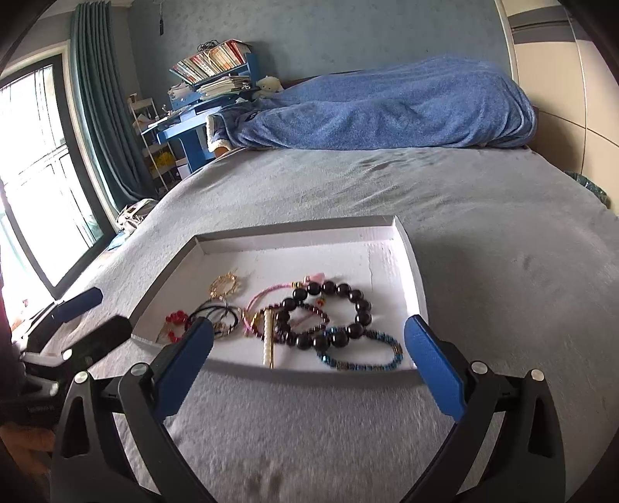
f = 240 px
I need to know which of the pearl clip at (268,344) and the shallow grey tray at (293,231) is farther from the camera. I think the shallow grey tray.
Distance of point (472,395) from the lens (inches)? It's roughly 2.0 in from the lens.
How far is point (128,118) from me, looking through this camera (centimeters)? 135.1 cm, roughly.
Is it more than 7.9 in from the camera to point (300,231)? yes
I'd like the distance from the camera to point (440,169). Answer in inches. Its depth is about 18.6 in.
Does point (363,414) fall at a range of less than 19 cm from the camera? yes
